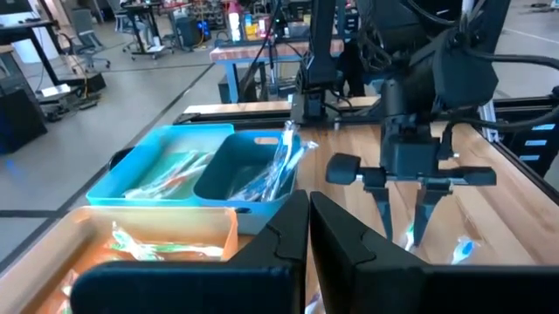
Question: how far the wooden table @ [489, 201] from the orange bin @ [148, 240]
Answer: Approx. 534 mm

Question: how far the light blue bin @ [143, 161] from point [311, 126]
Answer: Approx. 395 mm

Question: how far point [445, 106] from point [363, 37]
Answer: Approx. 149 mm

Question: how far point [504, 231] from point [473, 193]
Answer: Approx. 85 mm

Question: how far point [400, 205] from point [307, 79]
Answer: Approx. 340 mm

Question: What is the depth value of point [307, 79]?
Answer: Approx. 640 mm

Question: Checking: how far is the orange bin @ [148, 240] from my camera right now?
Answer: Approx. 424 mm

